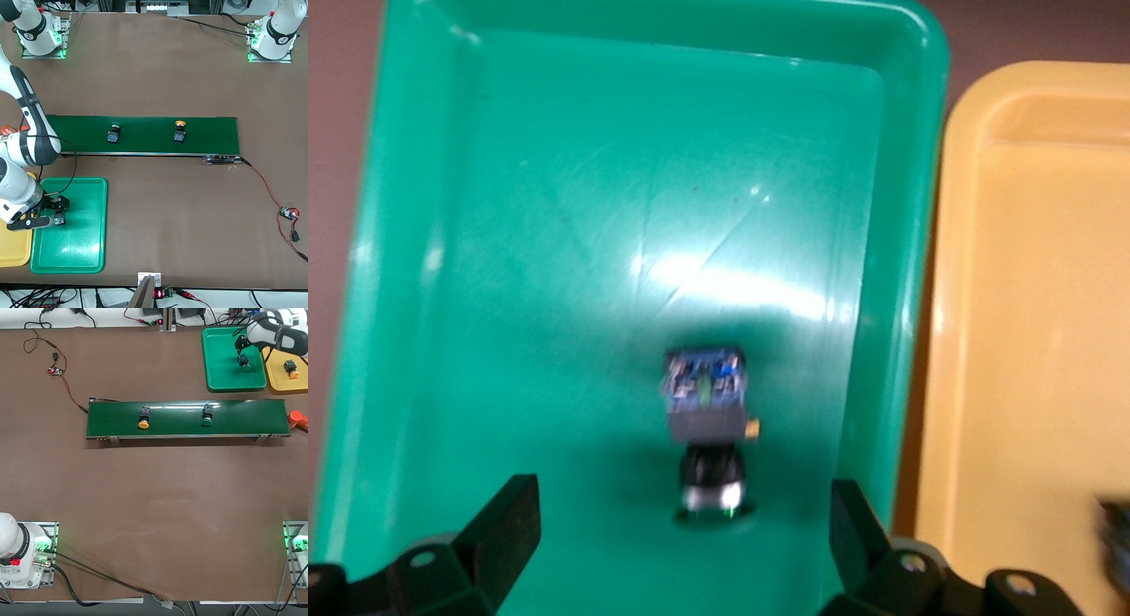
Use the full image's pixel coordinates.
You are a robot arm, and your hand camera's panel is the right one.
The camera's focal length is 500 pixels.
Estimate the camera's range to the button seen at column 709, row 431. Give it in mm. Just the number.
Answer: 210
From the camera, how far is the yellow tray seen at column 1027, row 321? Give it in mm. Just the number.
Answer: 232
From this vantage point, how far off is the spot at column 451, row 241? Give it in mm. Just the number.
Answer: 244
